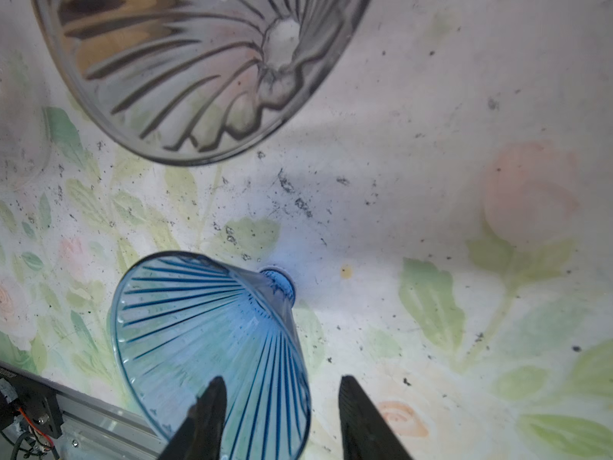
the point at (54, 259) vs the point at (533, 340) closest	the point at (533, 340)
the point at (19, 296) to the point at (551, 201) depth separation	14.6 centimeters
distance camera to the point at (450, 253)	13.8 centimeters
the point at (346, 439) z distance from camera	8.1 centimeters
